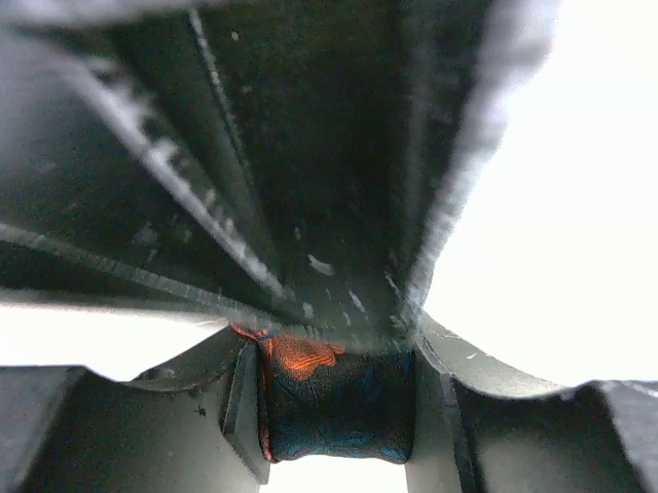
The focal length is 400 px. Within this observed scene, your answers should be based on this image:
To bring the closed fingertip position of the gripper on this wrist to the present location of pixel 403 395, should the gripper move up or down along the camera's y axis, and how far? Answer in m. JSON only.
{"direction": "down", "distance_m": 0.020}

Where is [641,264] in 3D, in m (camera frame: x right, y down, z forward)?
(0.118, 0.007, 0.153)

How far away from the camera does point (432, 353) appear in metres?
0.087

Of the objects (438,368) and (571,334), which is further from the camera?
(571,334)

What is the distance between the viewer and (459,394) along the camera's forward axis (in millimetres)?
63

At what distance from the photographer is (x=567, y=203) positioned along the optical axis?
146 mm

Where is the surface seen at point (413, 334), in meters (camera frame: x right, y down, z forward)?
(0.020, 0.022, 0.101)

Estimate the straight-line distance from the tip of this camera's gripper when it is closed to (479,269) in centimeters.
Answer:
5.5

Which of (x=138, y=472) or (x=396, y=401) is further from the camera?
(x=396, y=401)

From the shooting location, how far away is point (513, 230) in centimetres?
14.9

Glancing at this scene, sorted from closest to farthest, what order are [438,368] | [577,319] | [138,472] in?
[138,472] → [438,368] → [577,319]

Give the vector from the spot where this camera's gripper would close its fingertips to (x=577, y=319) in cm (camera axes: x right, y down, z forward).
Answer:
(9.6, 1.0, 0.9)

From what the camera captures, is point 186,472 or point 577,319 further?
point 577,319

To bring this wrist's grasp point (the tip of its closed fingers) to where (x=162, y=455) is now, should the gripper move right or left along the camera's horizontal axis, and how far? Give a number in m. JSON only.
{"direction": "left", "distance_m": 0.025}

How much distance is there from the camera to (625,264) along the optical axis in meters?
0.153

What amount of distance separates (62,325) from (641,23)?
0.762 feet

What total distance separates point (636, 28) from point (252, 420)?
168 millimetres

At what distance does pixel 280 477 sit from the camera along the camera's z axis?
0.576ft

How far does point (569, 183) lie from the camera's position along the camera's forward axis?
0.473 feet

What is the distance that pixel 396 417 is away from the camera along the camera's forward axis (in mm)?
106

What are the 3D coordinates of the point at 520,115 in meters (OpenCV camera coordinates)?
(0.065, -0.046, 0.138)

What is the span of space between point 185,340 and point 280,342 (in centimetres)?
6.9

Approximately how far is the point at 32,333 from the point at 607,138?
0.745ft

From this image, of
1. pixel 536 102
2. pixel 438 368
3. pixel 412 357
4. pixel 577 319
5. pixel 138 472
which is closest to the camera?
pixel 138 472

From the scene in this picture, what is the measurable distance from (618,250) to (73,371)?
175 mm

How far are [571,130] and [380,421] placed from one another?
117mm

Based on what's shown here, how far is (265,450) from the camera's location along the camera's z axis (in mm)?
105
